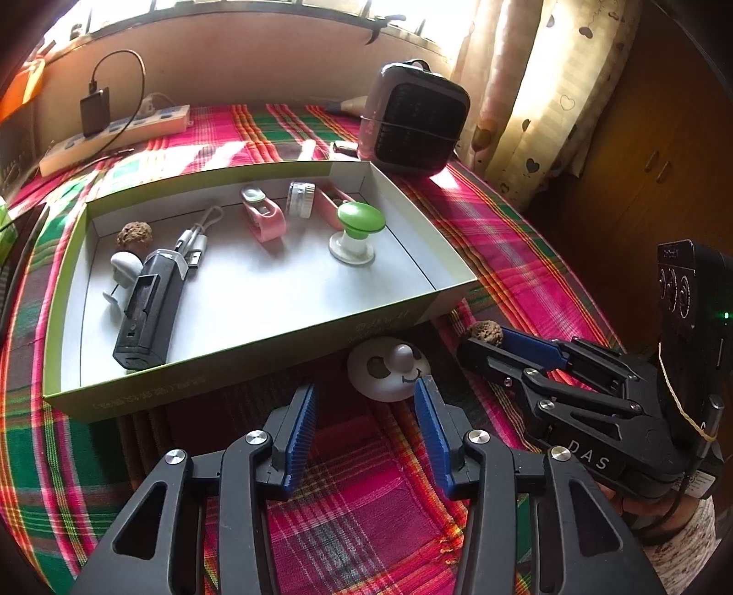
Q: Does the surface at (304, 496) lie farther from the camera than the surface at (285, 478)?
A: yes
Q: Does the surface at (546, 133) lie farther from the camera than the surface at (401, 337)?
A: yes
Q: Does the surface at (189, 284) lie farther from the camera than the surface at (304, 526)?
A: yes
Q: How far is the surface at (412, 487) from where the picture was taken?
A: The range from the camera to the surface at (412, 487) is 118 millimeters.
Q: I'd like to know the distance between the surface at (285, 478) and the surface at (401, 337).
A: The vector from the surface at (285, 478) to the surface at (401, 337) has a length of 116 millimeters.
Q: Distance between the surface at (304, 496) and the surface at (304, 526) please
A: The estimated distance from the surface at (304, 526) to the surface at (304, 496) is 15 millimeters.
